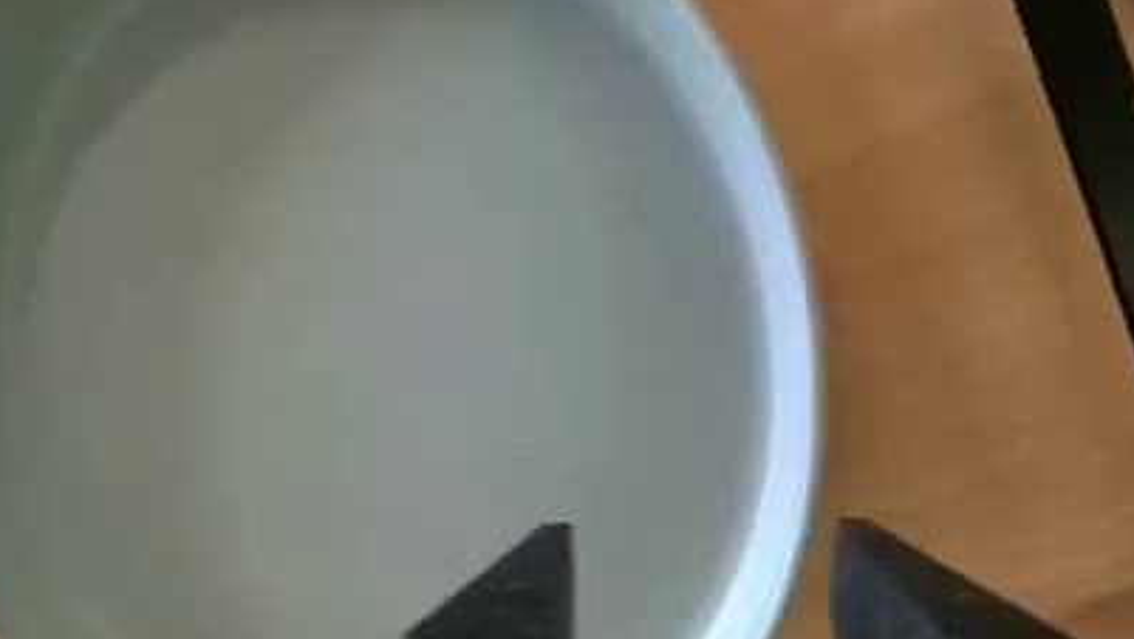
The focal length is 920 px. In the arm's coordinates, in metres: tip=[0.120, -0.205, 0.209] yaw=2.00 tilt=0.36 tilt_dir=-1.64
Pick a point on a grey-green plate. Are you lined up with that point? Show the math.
Grey-green plate: at (354, 295)
Spot straight below the gripper: (782, 449)
Error right in the image ≈ -0.092 m
Error up in the image ≈ 0.025 m
Image right, in the arm's axes = (cos(yaw), sin(yaw)) = (cos(2.00), sin(2.00)) = (-0.416, 0.909)
Image up, in the arm's axes = (-sin(yaw), cos(yaw)) = (-0.909, -0.416)
Move = error right * image right + error up * image up = -0.092 * (-0.416, 0.909) + 0.025 * (-0.909, -0.416) = (0.016, -0.094) m
Goal = tip + move = (0.120, -0.205) + (0.016, -0.094) = (0.136, -0.299) m
Length of the move = sqrt(0.016^2 + (-0.094)^2) = 0.095 m
Lined up (within 0.02 m)? 0.095 >= 0.02, so no
